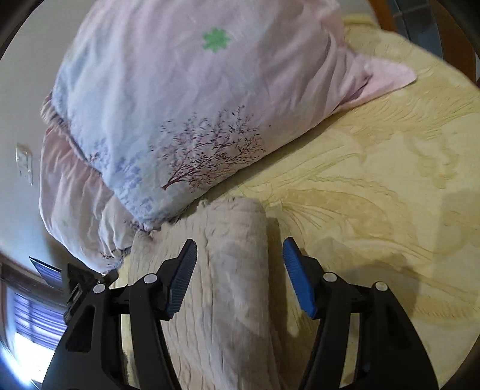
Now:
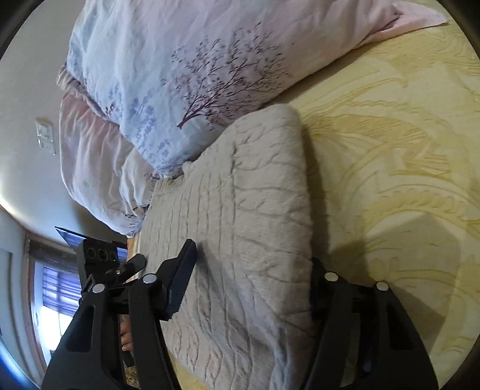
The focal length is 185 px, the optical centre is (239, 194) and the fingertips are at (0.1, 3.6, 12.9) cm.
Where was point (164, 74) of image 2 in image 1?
[153, 141]
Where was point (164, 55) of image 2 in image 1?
[154, 124]
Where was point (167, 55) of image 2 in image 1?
[157, 124]
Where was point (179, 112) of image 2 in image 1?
[164, 176]
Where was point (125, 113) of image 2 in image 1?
[111, 167]
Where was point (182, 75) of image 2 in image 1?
[169, 145]
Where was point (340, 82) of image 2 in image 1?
[307, 156]
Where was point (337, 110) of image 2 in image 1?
[303, 184]
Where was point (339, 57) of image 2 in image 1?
[309, 129]
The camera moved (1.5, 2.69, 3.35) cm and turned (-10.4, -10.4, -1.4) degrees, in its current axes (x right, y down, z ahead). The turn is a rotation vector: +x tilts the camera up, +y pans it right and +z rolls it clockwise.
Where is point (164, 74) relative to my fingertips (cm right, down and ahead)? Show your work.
Match in image 1: (153, 141)
Lens distortion: too large to triangulate
Depth by eye ≈ 13.8 cm
Right of the camera ≈ -7.2 cm
Down from the camera ≈ -11.5 cm
Offset = (right, down, depth) − fingertips = (-7.2, -11.5, 13.8) − (0.1, 3.6, 12.9) = (-7.3, -15.1, 0.9) cm
Would closing now pinch that exact spot? no
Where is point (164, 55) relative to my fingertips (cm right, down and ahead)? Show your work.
Match in image 1: (154, 124)
Lens distortion: too large to triangulate
Depth by eye ≈ 12.2 cm
Right of the camera ≈ -6.8 cm
Down from the camera ≈ -12.7 cm
Offset = (right, down, depth) − fingertips = (-6.8, -12.7, 12.2) − (0.1, 3.6, 12.9) = (-6.9, -16.3, -0.7) cm
Would closing now pinch that exact spot? no
